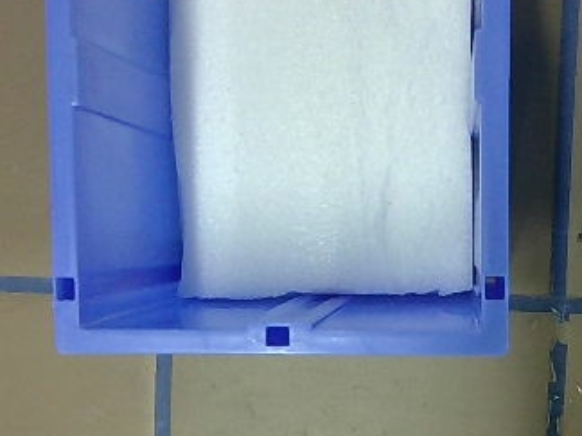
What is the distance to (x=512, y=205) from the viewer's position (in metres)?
0.481

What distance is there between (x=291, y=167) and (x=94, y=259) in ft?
0.407

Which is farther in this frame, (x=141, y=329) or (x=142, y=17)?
(x=142, y=17)

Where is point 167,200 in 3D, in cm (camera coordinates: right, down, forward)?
(-6.8, -0.9, 48.1)

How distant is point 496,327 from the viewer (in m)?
0.345

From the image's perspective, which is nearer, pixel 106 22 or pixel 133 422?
pixel 106 22

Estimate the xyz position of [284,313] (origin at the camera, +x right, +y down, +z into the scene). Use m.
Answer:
(-0.003, 0.046, 0.401)

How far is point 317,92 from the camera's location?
469mm

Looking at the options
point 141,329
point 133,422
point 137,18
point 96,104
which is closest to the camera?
point 141,329

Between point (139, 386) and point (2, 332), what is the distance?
0.092 metres

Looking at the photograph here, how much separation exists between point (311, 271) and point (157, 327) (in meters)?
0.113

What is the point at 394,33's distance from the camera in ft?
1.519

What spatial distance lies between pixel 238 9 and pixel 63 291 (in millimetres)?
190

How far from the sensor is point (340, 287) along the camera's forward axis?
18.26 inches

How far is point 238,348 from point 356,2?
0.210m

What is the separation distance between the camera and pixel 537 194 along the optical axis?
47.8 cm

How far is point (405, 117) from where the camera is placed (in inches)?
18.13

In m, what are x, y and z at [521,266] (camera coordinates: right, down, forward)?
(0.135, 0.028, 0.479)

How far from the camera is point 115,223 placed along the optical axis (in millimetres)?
421

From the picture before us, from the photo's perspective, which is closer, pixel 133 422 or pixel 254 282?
pixel 254 282

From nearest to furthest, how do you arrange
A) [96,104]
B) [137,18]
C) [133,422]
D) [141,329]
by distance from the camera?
1. [141,329]
2. [96,104]
3. [137,18]
4. [133,422]

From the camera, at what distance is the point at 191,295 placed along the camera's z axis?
479 millimetres

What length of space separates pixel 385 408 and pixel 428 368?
0.036 meters
